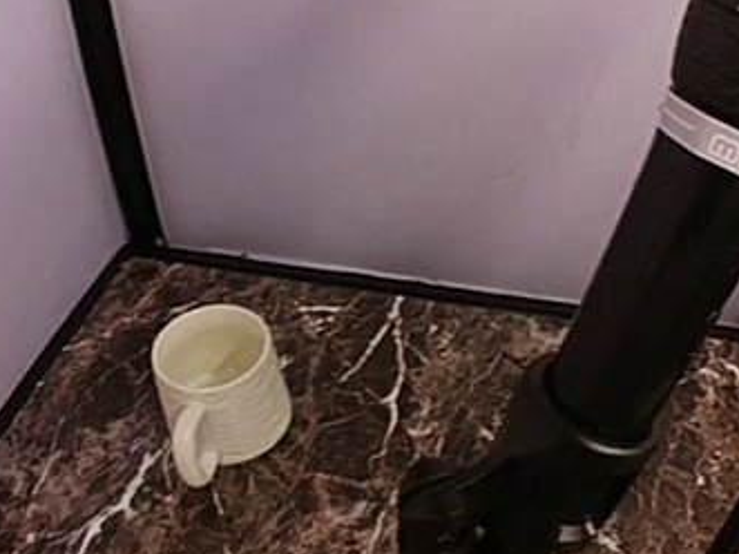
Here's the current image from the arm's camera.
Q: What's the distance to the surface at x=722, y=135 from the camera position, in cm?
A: About 14.6cm.
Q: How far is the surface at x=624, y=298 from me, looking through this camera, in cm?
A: Somewhere near 17.5cm.
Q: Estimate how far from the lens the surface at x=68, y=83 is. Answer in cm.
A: 69.3cm, roughly.
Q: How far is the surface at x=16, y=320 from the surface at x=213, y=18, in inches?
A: 13.1in
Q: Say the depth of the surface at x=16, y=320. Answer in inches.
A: Looks like 26.2in.
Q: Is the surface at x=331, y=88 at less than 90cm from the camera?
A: Yep.
